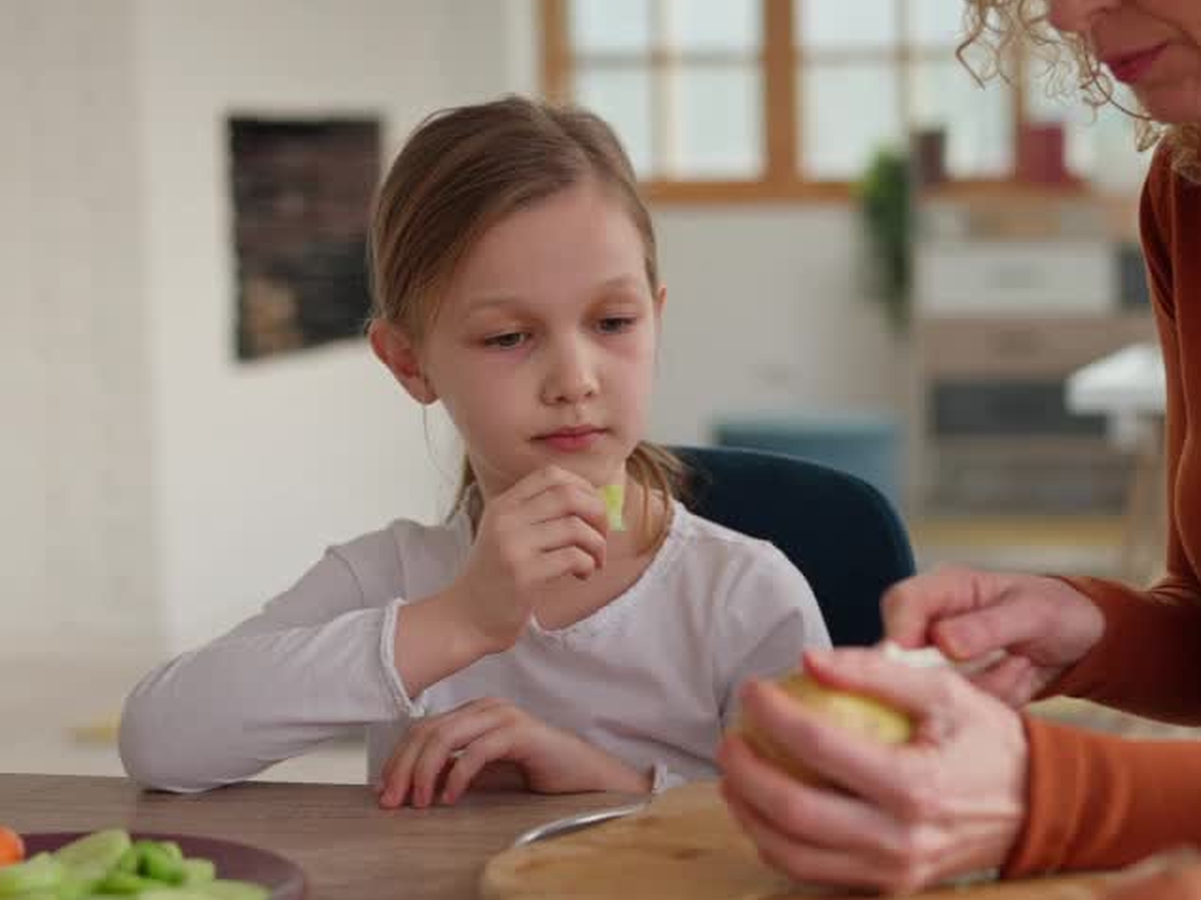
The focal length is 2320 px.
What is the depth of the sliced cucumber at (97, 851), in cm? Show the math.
Opposite edges: (63, 870), (132, 838)
Real span ≈ 3.5 cm
Span in pixels = √((132 − 63)² + (870 − 838)²) = 76 px
Depth = focal length × real span / span in pixels = 2320 × 3.5 / 76 = 106.8 cm
